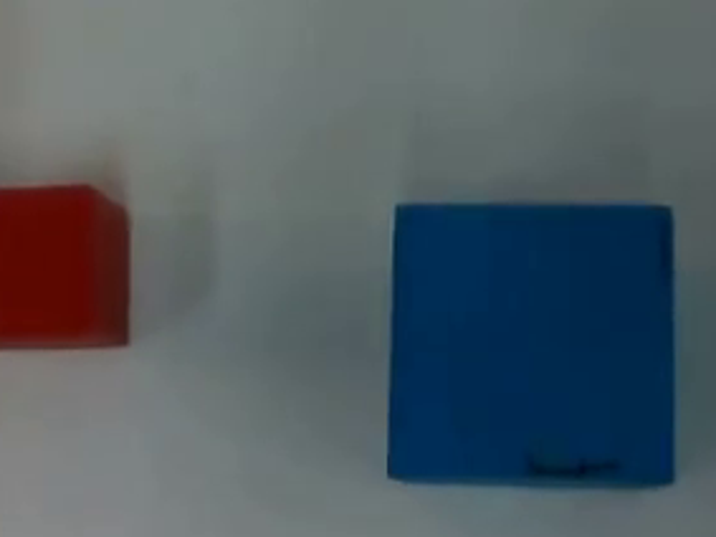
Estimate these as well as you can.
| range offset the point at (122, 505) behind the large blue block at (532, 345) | 0.053 m |
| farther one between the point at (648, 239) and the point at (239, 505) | The point at (239, 505) |
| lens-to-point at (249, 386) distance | 0.322 m |
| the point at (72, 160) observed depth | 0.335 m |
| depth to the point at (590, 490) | 0.311 m |
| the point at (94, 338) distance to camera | 0.310 m |
